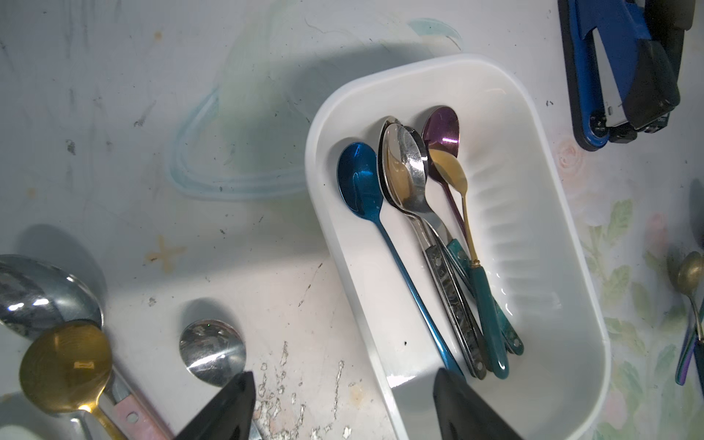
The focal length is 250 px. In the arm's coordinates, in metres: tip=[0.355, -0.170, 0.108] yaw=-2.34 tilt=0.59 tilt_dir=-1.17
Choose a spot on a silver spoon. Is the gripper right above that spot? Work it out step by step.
Silver spoon: at (211, 345)
Spot straight below the gripper: (313, 310)
Offset right in the image ≈ -0.065 m
Offset up in the image ≈ -0.012 m
Image right, in the arm's axes = (cos(yaw), sin(yaw)) = (cos(-2.34), sin(-2.34)) = (-0.696, -0.718)
Image up, in the arm's axes = (-sin(yaw), cos(yaw)) = (0.718, -0.696)
Move = offset right × image right + offset up × image up = -0.065 × (-0.696, -0.718) + (-0.012) × (0.718, -0.696) = (0.037, 0.055) m
Goal = tip + move = (0.355, -0.170) + (0.037, 0.055) = (0.392, -0.115) m
Distance to move = √(0.037² + 0.055²) = 0.066 m
Lined up (within 0.02 m)? 0.066 ≥ 0.02, so no
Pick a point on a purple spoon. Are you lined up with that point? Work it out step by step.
Purple spoon: at (441, 130)
Spot straight below the gripper: (313, 310)
Offset right in the image ≈ 0.095 m
Offset up in the image ≈ 0.129 m
Image right, in the arm's axes = (cos(yaw), sin(yaw)) = (cos(-2.34), sin(-2.34)) = (-0.696, -0.718)
Image up, in the arm's axes = (-sin(yaw), cos(yaw)) = (0.718, -0.696)
Move = offset right × image right + offset up × image up = 0.095 × (-0.696, -0.718) + 0.129 × (0.718, -0.696) = (0.027, -0.158) m
Goal = tip + move = (0.355, -0.170) + (0.027, -0.158) = (0.382, -0.328) m
Distance to move = √(0.027² + (-0.158)²) = 0.160 m
Lined up (within 0.02 m)? 0.160 ≥ 0.02, so no
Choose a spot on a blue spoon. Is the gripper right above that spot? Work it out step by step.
Blue spoon: at (358, 179)
Spot straight below the gripper: (313, 310)
Offset right in the image ≈ 0.028 m
Offset up in the image ≈ 0.089 m
Image right, in the arm's axes = (cos(yaw), sin(yaw)) = (cos(-2.34), sin(-2.34)) = (-0.696, -0.718)
Image up, in the arm's axes = (-sin(yaw), cos(yaw)) = (0.718, -0.696)
Move = offset right × image right + offset up × image up = 0.028 × (-0.696, -0.718) + 0.089 × (0.718, -0.696) = (0.044, -0.082) m
Goal = tip + move = (0.355, -0.170) + (0.044, -0.082) = (0.399, -0.252) m
Distance to move = √(0.044² + (-0.082)²) = 0.093 m
Lined up (within 0.02 m)? 0.093 ≥ 0.02, so no
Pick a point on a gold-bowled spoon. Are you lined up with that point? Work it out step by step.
Gold-bowled spoon: at (67, 361)
Spot straight below the gripper: (313, 310)
Offset right in the image ≈ -0.141 m
Offset up in the image ≈ -0.015 m
Image right, in the arm's axes = (cos(yaw), sin(yaw)) = (cos(-2.34), sin(-2.34)) = (-0.696, -0.718)
Image up, in the arm's axes = (-sin(yaw), cos(yaw)) = (0.718, -0.696)
Move = offset right × image right + offset up × image up = -0.141 × (-0.696, -0.718) + (-0.015) × (0.718, -0.696) = (0.087, 0.112) m
Goal = tip + move = (0.355, -0.170) + (0.087, 0.112) = (0.442, -0.058) m
Distance to move = √(0.087² + 0.112²) = 0.142 m
Lined up (within 0.02 m)? 0.142 ≥ 0.02, so no
